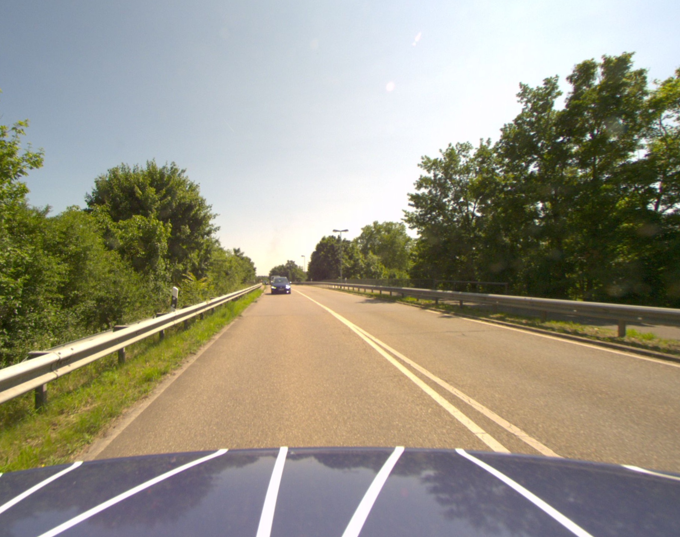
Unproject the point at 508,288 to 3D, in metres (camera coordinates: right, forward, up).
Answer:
(7.88, 18.17, -1.02)

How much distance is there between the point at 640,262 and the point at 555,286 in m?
3.60

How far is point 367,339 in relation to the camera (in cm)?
927

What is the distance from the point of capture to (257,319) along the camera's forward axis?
12.7 metres

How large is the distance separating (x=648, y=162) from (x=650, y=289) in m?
4.87

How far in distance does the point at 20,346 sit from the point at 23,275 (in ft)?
3.85

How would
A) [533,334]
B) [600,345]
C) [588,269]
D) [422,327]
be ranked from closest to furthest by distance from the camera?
[600,345]
[533,334]
[422,327]
[588,269]

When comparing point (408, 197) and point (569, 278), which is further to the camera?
point (408, 197)

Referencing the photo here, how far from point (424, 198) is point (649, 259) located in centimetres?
1363

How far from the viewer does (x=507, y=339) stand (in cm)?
935

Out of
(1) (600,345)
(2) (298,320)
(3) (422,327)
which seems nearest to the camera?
(1) (600,345)

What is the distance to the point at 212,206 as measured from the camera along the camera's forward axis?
1520 centimetres

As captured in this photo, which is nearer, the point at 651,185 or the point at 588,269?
the point at 651,185

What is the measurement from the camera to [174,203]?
13861 mm

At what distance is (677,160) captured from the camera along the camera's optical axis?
45.3 feet

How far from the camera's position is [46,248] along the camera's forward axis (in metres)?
4.92

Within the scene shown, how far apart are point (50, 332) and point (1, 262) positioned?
1313 millimetres

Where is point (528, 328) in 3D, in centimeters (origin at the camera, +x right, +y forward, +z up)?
(521, 1076, -172)

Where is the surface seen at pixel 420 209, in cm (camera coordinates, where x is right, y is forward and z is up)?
(496, 2368, 386)

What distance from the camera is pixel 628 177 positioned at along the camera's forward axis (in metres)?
13.7

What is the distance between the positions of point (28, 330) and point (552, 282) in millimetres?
18081

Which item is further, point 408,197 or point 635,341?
point 408,197

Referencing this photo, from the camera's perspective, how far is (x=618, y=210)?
1631cm
